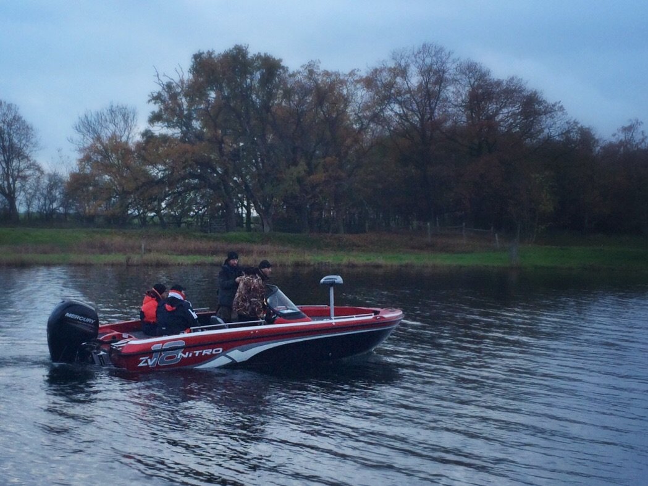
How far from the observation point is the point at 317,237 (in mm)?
48750

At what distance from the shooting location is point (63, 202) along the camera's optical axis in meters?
66.0

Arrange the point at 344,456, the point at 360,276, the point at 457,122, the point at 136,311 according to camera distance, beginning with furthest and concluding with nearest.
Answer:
the point at 457,122
the point at 360,276
the point at 136,311
the point at 344,456

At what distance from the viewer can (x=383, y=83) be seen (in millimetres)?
52969

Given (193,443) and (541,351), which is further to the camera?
(541,351)

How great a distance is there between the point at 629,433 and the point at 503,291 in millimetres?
17110

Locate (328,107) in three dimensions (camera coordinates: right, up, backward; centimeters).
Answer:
(31, 978, -5141)

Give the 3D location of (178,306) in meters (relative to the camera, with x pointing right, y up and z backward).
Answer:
(-2.53, -1.11, -12.40)

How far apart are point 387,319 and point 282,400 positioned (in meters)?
3.31

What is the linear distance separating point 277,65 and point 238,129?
5.41 m

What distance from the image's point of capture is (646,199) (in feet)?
183

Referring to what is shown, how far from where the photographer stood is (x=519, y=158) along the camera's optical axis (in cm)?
5256

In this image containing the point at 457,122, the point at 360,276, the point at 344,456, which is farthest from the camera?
the point at 457,122

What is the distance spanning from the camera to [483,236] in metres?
50.6

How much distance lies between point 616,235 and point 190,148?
33938 mm

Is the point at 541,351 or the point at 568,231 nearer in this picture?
the point at 541,351

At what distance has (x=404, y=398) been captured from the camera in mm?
10766

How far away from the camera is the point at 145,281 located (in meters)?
26.4

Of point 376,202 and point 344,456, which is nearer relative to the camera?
point 344,456

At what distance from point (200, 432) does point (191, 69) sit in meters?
45.2

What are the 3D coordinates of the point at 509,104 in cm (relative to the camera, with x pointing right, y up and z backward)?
(1366, 1021, -5225)

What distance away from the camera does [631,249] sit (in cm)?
4475

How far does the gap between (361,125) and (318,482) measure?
4728cm
